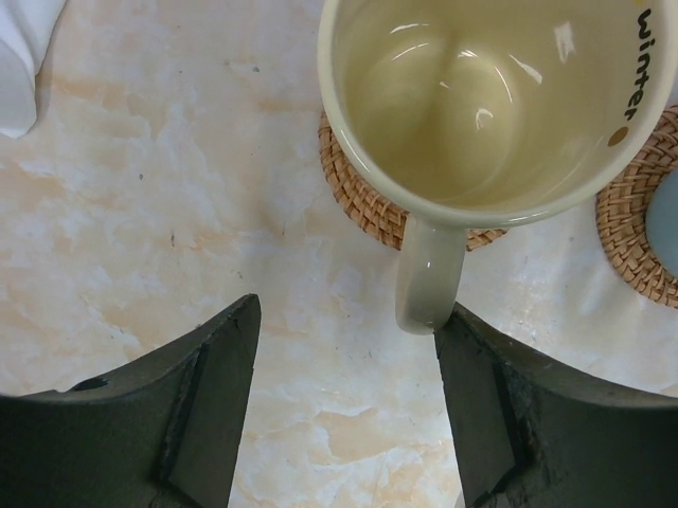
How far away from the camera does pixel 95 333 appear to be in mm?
212

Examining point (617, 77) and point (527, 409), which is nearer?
point (527, 409)

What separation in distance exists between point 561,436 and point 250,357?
0.100 meters

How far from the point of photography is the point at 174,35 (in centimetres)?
19.3

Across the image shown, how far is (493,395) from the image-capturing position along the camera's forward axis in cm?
8.8

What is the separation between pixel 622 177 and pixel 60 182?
26.7 cm

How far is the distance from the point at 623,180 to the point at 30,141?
0.928 ft

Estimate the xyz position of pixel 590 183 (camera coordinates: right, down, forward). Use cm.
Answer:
(5.6, -1.6, 9.4)

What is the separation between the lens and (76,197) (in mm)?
205

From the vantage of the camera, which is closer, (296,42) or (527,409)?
(527,409)

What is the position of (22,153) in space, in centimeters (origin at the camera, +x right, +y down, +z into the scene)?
(-16.0, -5.0, 20.4)

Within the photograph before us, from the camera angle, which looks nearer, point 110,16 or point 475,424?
point 475,424

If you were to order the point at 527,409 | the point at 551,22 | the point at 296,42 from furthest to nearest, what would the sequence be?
the point at 296,42, the point at 551,22, the point at 527,409

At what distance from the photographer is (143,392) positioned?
6.8 cm

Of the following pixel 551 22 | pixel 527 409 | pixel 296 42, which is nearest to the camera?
pixel 527 409

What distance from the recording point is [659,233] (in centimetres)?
17.2

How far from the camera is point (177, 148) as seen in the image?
199 millimetres

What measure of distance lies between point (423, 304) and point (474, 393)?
1.15 inches

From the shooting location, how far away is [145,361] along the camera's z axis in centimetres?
9.0

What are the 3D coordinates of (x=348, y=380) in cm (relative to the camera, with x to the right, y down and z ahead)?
(0.2, 6.3, 20.7)

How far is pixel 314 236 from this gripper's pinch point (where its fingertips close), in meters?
0.060

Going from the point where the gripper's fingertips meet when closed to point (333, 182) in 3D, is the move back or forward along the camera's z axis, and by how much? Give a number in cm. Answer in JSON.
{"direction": "forward", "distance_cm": 4.7}

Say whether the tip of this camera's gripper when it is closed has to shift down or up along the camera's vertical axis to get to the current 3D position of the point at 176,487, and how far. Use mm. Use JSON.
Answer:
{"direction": "down", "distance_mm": 26}

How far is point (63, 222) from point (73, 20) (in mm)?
97

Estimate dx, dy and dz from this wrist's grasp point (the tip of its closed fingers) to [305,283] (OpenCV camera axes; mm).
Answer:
(-20, -5, 54)

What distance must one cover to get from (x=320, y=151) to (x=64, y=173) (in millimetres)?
129

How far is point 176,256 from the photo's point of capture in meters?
0.205
